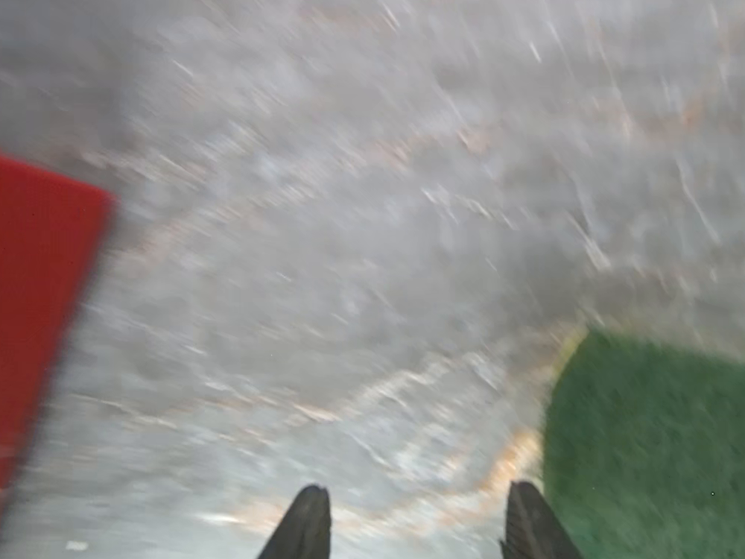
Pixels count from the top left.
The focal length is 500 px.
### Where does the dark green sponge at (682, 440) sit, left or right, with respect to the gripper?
right

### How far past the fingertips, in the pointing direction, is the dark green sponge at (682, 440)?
30 millimeters

